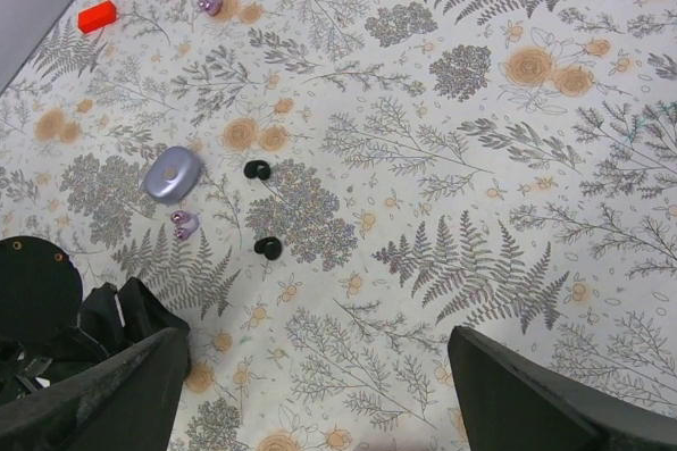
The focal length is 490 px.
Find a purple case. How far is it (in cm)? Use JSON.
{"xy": [170, 172], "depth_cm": 50.2}
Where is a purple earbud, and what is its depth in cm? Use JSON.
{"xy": [184, 218], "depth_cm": 50.4}
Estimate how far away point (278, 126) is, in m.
0.510
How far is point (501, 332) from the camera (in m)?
0.388
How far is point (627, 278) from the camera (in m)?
0.371
